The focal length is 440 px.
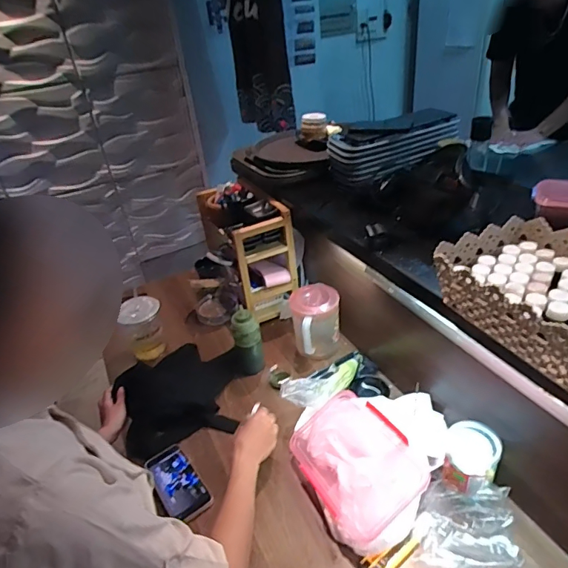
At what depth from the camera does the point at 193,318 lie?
132.2 cm

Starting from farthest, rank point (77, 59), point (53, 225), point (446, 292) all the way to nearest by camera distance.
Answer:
point (77, 59) > point (53, 225) > point (446, 292)

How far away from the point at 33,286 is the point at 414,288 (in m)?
0.676

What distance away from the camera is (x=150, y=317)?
115.3 cm

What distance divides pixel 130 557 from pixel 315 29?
2641 mm

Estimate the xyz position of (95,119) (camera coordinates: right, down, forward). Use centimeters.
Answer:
(-100.6, -88.0, 234.5)

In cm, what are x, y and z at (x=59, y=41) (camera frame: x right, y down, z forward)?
(-117.9, -127.2, 231.1)

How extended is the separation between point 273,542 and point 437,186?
0.713m

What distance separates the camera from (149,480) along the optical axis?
0.688 m

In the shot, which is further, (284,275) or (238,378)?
(284,275)

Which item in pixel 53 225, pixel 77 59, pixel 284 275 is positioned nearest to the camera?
pixel 53 225

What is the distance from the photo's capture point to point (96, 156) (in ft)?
8.272

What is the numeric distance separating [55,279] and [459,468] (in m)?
0.796

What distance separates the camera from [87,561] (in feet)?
1.366

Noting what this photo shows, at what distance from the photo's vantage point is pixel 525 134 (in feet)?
5.611

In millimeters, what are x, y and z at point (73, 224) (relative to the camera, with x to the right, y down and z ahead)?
(-382, -108, 796)

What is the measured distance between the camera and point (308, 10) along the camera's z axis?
2372mm

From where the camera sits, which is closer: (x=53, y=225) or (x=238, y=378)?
(x=53, y=225)

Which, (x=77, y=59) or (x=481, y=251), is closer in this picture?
(x=481, y=251)

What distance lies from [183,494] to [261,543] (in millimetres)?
174

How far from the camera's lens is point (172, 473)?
0.857 m

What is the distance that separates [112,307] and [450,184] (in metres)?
0.792

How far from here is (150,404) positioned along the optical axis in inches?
39.80
